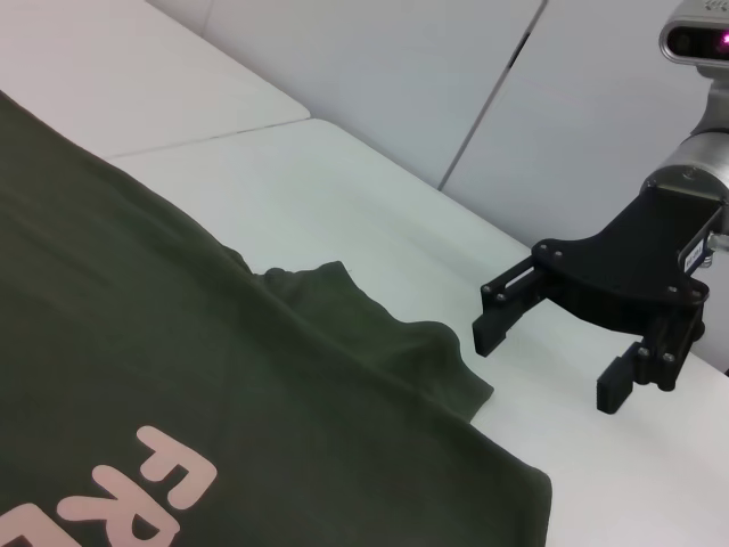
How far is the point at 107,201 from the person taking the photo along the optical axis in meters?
0.510

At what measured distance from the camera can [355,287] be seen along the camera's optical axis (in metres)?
0.555

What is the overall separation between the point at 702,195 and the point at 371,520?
0.266m

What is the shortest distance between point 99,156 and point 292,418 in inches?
11.54

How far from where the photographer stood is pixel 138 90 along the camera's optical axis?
702 millimetres

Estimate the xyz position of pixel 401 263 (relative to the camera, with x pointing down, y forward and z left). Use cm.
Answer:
(-1.3, 64.3, -4.1)

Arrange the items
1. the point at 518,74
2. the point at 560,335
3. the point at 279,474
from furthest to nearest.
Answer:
1. the point at 518,74
2. the point at 560,335
3. the point at 279,474

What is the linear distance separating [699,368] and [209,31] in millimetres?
727

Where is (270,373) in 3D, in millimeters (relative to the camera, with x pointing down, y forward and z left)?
(59, 429, 54)

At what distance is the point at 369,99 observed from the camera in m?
0.860

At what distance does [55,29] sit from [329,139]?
31.4cm

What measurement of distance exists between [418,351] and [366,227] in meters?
0.198

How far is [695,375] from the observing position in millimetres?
724

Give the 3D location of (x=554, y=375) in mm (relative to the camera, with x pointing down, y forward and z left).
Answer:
(83, 595, -168)

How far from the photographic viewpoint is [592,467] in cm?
50.5

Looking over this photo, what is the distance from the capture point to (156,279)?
45.8 centimetres

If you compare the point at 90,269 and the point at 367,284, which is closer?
the point at 90,269

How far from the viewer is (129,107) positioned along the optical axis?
660mm

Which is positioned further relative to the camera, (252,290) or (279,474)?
(252,290)

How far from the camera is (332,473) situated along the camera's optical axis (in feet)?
1.261

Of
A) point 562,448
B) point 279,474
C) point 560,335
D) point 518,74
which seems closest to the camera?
point 279,474

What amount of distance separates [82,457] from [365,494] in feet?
0.485

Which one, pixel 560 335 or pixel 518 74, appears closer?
pixel 560 335
